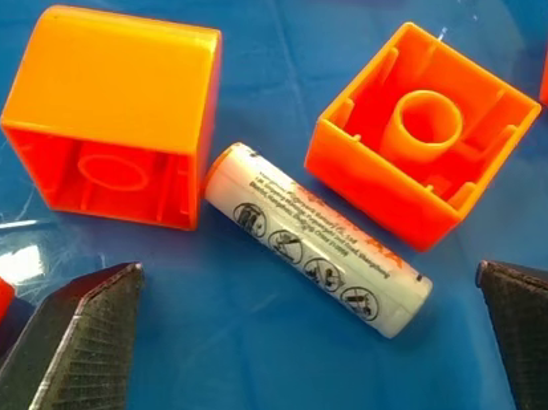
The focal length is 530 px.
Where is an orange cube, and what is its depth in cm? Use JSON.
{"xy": [114, 113], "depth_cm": 8.9}
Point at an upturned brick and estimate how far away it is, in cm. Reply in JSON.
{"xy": [425, 133], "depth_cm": 11.3}
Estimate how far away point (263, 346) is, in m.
0.110
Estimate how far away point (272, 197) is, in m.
0.107
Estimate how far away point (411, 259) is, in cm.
11.9
